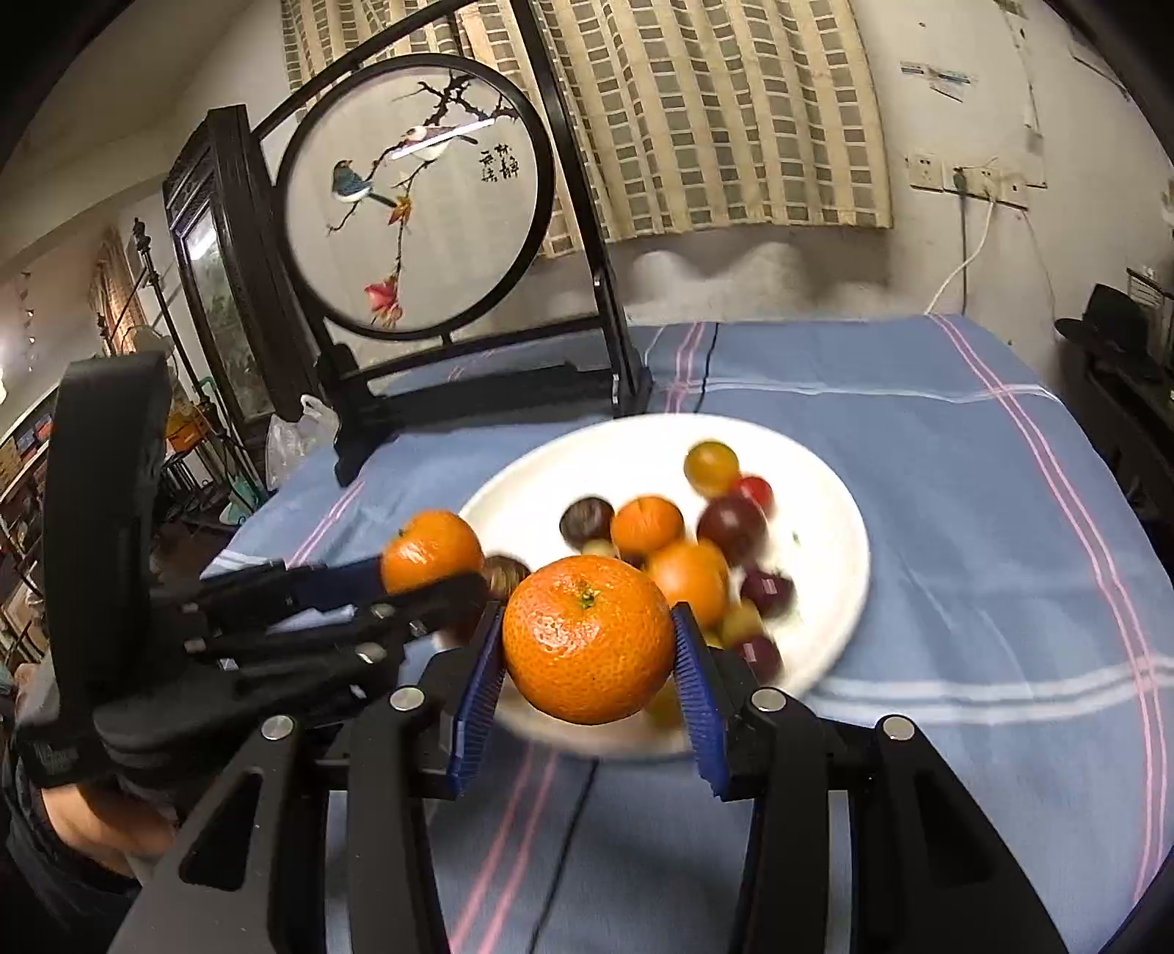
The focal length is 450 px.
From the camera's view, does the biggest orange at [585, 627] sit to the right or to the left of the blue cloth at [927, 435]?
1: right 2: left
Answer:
2
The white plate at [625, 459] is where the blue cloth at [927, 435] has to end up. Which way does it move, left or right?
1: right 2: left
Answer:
2
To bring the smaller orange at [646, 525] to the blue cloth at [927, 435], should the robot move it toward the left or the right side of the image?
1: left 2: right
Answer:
2
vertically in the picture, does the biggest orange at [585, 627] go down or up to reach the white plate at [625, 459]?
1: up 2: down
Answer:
1
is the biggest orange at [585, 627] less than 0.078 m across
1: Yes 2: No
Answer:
1
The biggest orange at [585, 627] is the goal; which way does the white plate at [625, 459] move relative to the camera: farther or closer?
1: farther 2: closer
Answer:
2
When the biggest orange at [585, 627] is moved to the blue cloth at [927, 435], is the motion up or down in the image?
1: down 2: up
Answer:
2
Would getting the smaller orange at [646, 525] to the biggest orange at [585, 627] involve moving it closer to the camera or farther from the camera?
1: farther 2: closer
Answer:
2
